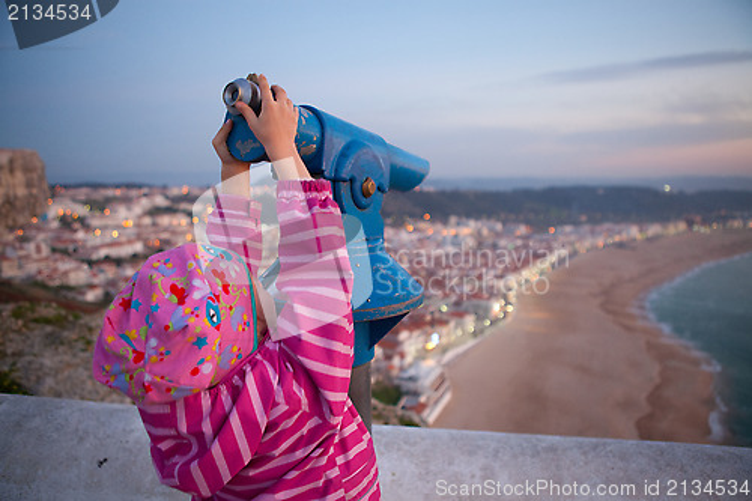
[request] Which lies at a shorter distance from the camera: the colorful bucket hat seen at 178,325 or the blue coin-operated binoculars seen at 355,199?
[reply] colorful bucket hat
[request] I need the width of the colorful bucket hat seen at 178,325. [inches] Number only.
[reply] 7.7
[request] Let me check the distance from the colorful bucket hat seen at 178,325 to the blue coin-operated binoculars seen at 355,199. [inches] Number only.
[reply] 16.3
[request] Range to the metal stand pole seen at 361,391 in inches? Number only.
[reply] 39.1
